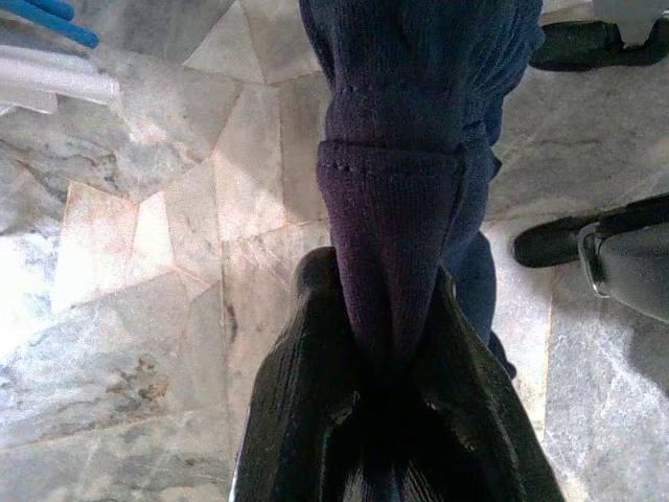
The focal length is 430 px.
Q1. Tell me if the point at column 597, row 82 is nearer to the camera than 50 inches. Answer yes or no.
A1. yes

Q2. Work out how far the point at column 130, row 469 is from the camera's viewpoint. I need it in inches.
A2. 40.2 inches

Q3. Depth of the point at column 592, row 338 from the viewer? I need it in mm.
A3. 677 millimeters

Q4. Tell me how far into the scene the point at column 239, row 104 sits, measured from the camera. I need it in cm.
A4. 83.2 centimeters

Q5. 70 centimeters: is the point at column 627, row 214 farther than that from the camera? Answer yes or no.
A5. no

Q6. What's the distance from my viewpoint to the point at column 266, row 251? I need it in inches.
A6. 33.2 inches

